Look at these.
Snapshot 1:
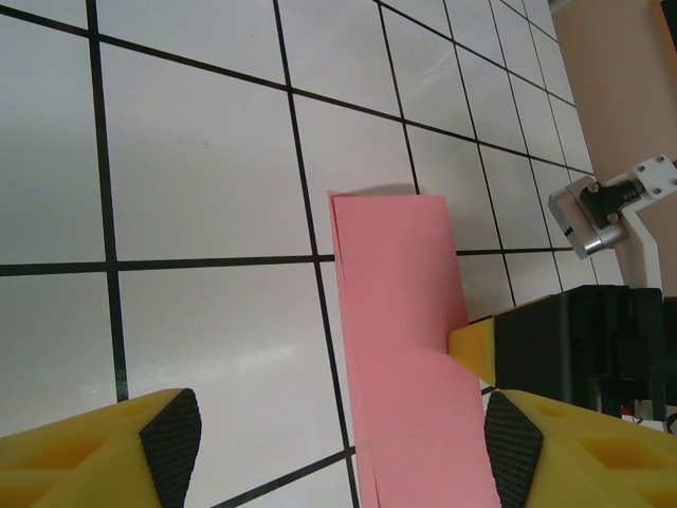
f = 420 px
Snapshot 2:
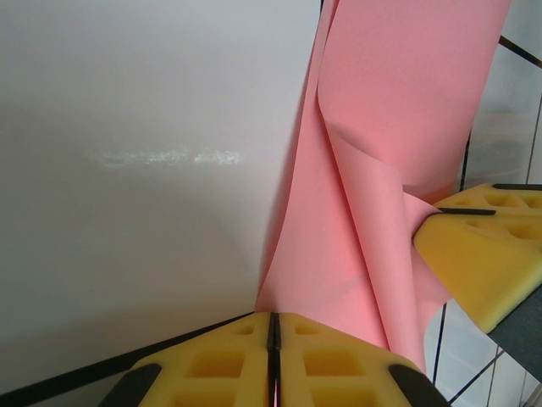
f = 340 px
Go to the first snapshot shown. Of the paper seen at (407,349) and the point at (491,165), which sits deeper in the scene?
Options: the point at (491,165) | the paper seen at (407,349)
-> the point at (491,165)
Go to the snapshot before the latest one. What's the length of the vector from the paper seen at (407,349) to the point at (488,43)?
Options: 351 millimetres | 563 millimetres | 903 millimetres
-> 351 millimetres
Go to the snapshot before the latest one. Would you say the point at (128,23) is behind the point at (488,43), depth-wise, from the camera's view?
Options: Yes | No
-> No
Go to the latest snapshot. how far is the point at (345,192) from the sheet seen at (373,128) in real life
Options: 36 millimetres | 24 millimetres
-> 24 millimetres
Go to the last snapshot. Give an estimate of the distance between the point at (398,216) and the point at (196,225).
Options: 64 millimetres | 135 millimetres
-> 64 millimetres
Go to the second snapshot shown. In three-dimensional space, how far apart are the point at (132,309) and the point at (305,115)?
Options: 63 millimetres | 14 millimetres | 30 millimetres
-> 63 millimetres
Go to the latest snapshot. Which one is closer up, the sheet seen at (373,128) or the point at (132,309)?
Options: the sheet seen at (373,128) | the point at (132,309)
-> the point at (132,309)
